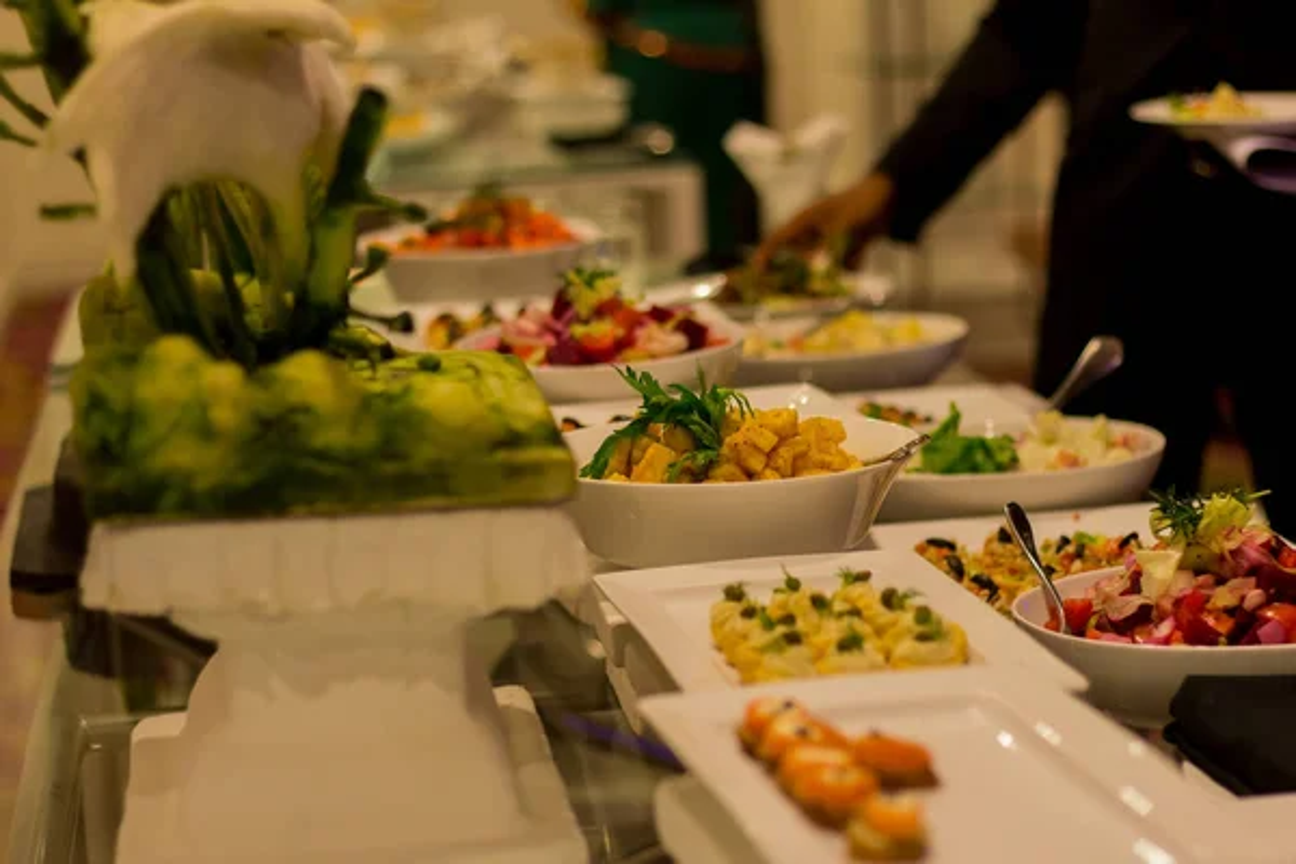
### Could you check which is nearer to the camera, the small bowl of salad near (610, 340) or the serving spoon near (1035, 562)? Reply in plain English.
Should be the serving spoon.

### The rectangular white platter near (703, 586), length end to end? In meters, please. Reply in plain English.
Roughly 0.35m at its longest.

### How much distance separates the camera from the rectangular white platter near (703, 586)? In meters, please. Reply in plain English.
2.04m.

### Checking: how far is the white serving bowl near (737, 506) from the small bowl of salad near (610, 340)? In meters, please. Reply in plain English.
Roughly 0.52m in a straight line.

### the arugula garnish near (675, 413) vs the small bowl of salad near (610, 340), which is bigger irl
Reply in plain English.
The small bowl of salad is physically larger.

